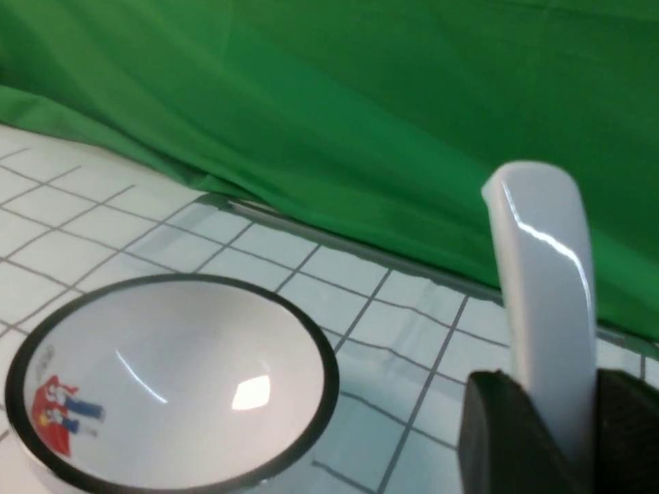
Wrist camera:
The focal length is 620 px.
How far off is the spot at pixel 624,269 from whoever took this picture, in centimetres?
About 34.7cm.
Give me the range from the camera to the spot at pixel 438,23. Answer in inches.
About 13.5in.
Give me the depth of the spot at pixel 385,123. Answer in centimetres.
About 37.6cm.
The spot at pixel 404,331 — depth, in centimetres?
About 33.3cm.
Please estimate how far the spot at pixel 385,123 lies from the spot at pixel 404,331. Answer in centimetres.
About 12.8cm.
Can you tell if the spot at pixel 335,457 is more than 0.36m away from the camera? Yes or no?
No.
